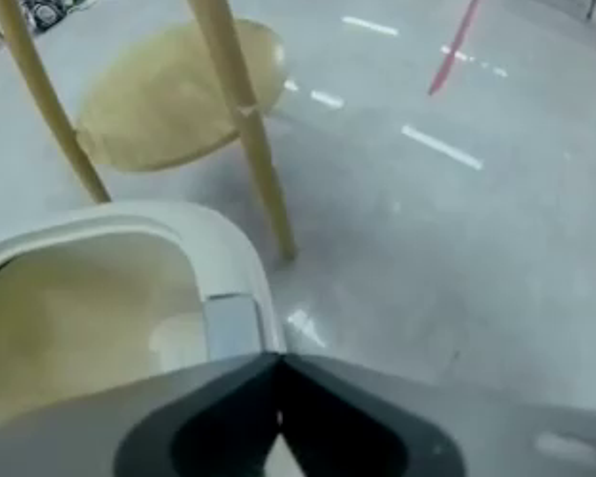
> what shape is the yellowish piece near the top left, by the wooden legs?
round, like a flat disc
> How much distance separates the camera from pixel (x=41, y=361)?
20.9 cm
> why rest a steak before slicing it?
so it keeps more juice
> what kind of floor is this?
smooth, shiny grey floor
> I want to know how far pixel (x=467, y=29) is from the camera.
85.5 cm
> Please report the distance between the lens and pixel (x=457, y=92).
72.1 cm
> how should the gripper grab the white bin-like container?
Pinch its rim gently and lift slowly so it doesn't tip.
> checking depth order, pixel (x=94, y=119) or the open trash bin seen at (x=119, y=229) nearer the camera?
The open trash bin seen at (x=119, y=229)
